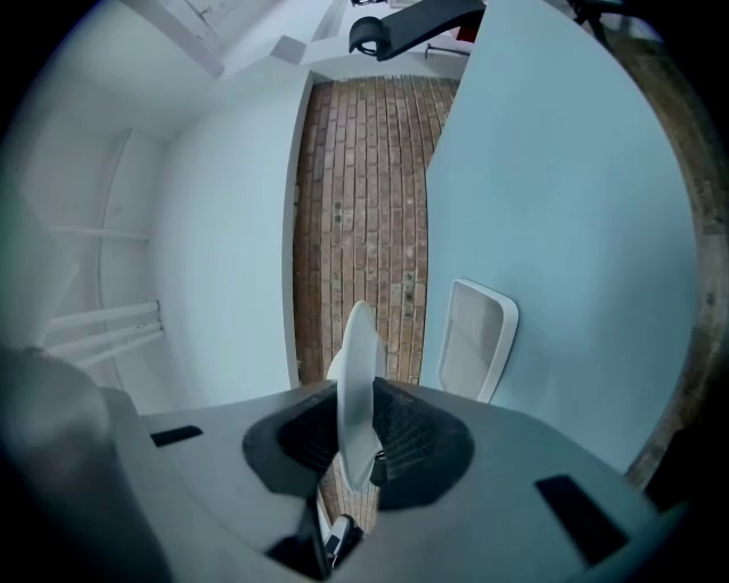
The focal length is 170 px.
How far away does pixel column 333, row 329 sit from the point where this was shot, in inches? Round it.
34
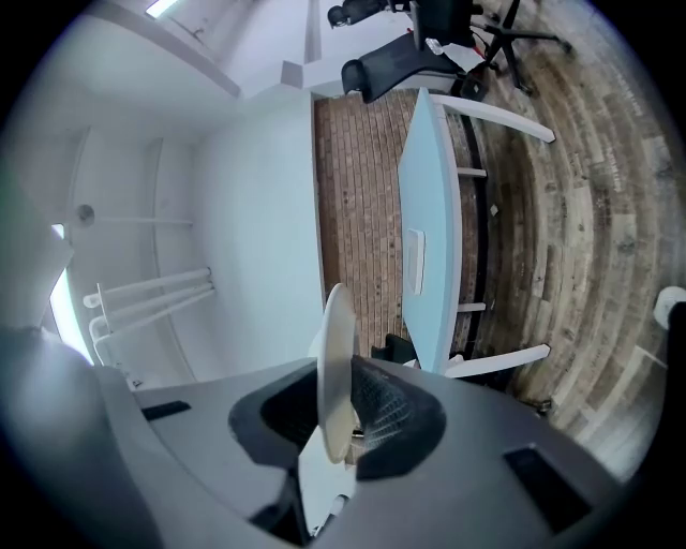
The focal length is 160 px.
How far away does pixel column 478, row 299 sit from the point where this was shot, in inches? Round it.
47
